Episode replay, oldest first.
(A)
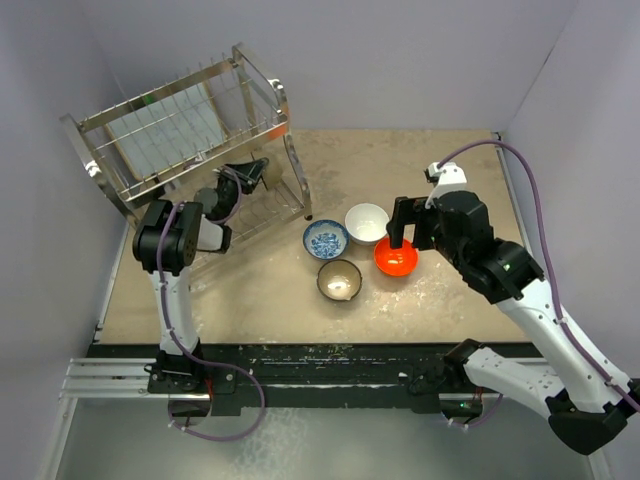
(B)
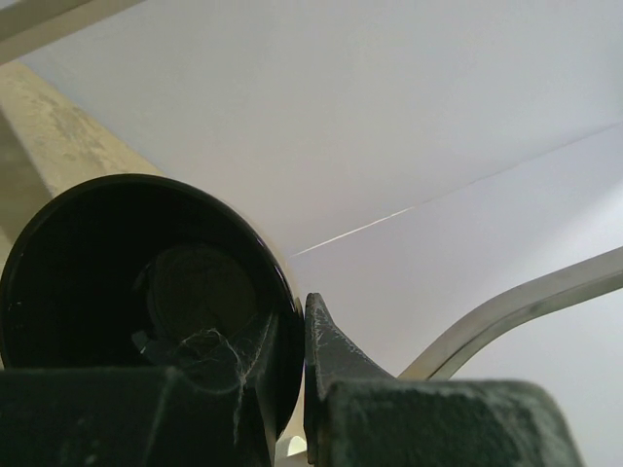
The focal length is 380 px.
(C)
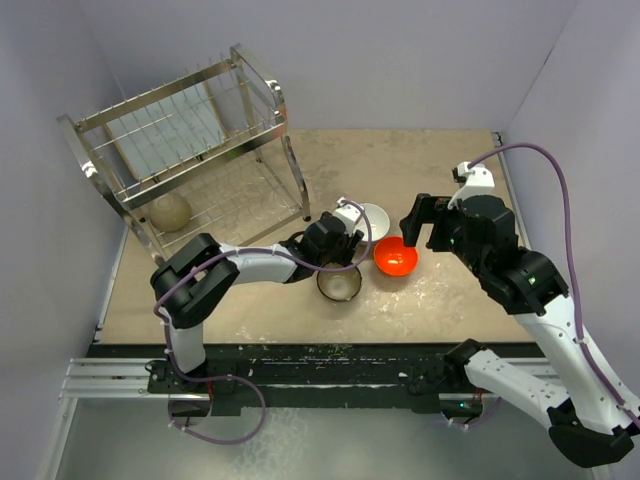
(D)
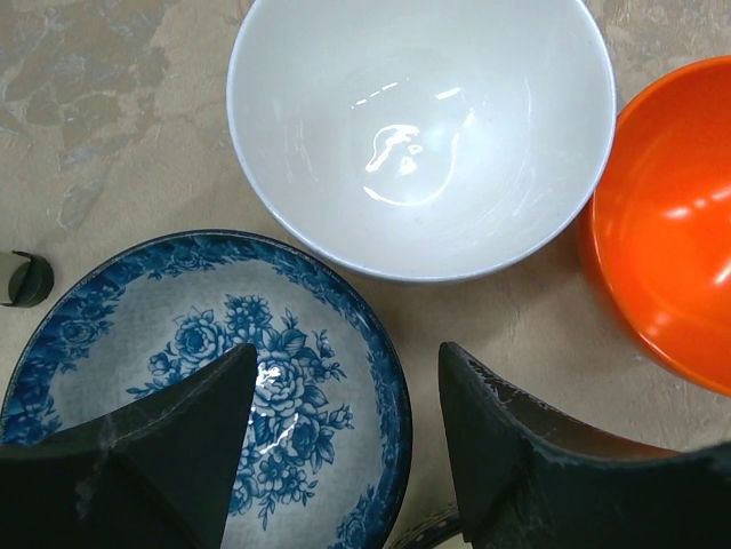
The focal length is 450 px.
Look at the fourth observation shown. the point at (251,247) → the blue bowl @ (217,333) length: 2 inches.
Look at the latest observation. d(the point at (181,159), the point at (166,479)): 6 inches.
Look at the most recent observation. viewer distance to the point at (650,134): 6 inches.
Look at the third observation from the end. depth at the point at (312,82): 17 inches.
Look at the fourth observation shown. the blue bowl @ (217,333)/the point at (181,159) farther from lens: The point at (181,159).
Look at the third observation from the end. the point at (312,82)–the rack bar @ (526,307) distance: 14 inches.
